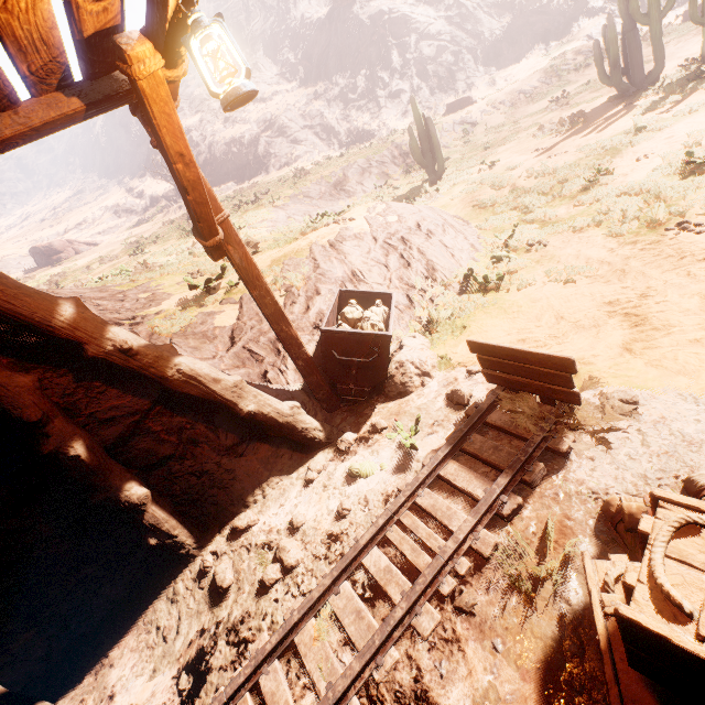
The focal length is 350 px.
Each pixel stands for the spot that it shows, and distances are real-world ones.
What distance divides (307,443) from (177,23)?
4.27 m

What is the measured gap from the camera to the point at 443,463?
12.5 ft

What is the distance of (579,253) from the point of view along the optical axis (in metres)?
6.98

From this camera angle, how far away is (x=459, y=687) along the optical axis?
2.36 meters

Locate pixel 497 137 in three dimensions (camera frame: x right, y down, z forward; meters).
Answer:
(9.36, -13.91, 22.77)

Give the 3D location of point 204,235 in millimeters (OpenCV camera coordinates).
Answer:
(-1582, -1253, 3764)

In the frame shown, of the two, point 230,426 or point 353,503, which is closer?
point 353,503

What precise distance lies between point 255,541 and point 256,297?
2931 millimetres

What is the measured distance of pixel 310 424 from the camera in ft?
15.8

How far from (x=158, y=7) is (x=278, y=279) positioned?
5.24 metres

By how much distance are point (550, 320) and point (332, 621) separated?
17.1 ft

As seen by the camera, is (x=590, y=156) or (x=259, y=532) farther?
(x=590, y=156)

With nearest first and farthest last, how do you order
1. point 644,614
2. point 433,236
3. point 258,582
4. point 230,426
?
point 644,614 < point 258,582 < point 230,426 < point 433,236

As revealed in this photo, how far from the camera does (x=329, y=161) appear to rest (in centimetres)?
3200

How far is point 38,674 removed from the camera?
430cm

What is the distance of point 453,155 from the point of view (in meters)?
23.8

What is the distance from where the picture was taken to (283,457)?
4.88m

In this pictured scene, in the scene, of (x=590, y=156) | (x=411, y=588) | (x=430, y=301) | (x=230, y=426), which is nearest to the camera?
(x=411, y=588)

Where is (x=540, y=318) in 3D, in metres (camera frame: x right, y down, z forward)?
(3.15, -0.56, 5.91)

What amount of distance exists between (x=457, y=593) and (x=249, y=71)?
388 centimetres

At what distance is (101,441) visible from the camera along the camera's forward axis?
3850 mm

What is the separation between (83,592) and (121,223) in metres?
61.3
